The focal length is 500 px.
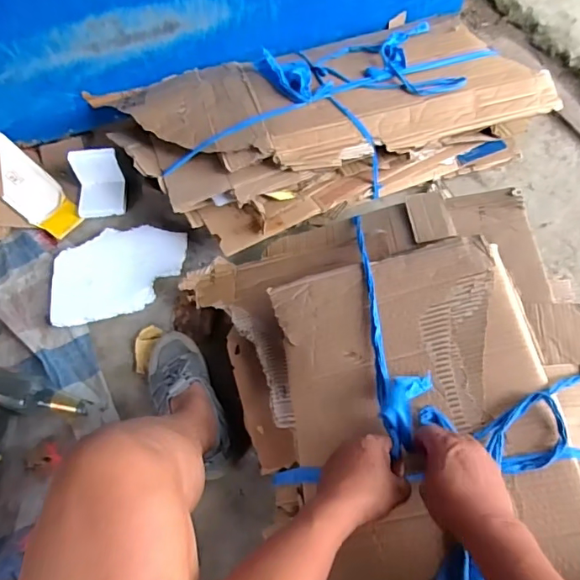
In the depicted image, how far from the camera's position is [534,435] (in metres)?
0.62

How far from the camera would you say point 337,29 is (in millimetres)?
1251

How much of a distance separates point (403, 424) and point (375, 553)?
0.524 feet

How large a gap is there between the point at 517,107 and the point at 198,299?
2.423 ft

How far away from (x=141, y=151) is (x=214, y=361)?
18.41 inches

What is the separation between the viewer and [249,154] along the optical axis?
0.94 m

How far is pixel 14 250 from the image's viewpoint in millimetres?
1093

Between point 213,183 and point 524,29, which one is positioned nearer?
point 213,183

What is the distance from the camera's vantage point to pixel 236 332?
0.88 meters

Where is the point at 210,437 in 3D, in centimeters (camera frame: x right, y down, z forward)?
(-11.9, 22.2, 74.6)

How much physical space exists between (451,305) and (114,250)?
0.70 metres

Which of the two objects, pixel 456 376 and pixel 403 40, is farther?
pixel 403 40

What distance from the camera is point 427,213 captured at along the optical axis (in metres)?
0.85

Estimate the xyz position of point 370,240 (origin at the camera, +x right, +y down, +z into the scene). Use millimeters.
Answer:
(136, -83, 839)

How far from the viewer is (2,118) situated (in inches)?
45.80

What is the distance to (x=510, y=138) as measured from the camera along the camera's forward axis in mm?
1127

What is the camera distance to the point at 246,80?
105.6cm

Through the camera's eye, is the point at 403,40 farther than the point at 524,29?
No

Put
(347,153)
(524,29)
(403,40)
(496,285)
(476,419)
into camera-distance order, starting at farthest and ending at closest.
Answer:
(524,29)
(403,40)
(347,153)
(496,285)
(476,419)

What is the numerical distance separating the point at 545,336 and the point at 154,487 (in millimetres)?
609

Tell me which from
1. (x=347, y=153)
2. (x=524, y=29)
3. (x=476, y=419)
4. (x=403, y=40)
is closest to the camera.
(x=476, y=419)

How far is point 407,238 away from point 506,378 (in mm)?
285

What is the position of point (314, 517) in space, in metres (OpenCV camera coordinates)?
(0.023, 0.209, 0.457)
